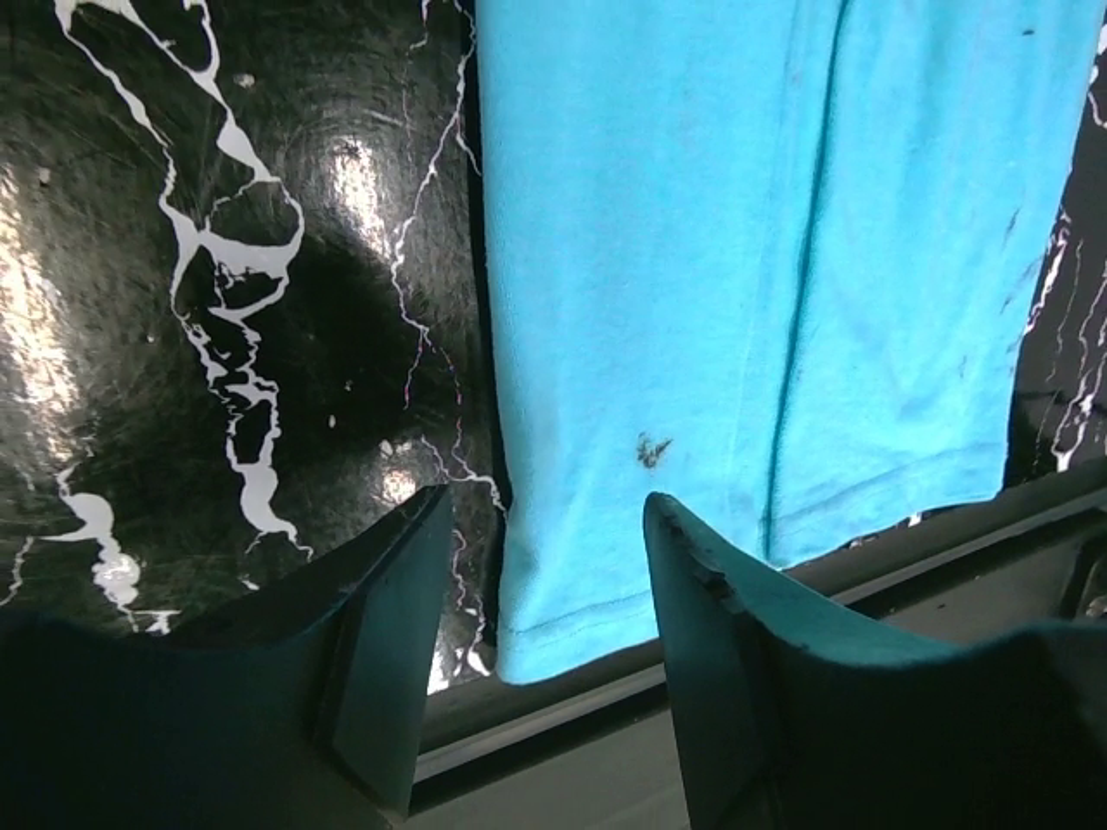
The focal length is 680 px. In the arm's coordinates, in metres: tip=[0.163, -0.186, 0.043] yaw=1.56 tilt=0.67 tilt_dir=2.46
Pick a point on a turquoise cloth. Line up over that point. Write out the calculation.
Turquoise cloth: at (770, 217)
Spot straight below the gripper: (488, 451)
Offset right in the image ≈ 0.084 m
Offset up in the image ≈ 0.059 m
Image right, in the arm's axes = (cos(yaw), sin(yaw)) = (cos(1.56), sin(1.56)) = (0.011, 1.000)
Image up, in the arm's axes = (-sin(yaw), cos(yaw)) = (-1.000, 0.011)
Move = offset right * image right + offset up * image up = 0.084 * (0.011, 1.000) + 0.059 * (-1.000, 0.011) = (-0.058, 0.085) m
Target = tip + move = (0.163, -0.186) + (-0.058, 0.085) = (0.105, -0.101) m
Distance to move = sqrt((-0.058)^2 + 0.085^2) = 0.103 m
Lined up to begin with (within 0.02 m)? 0.103 >= 0.02, so no
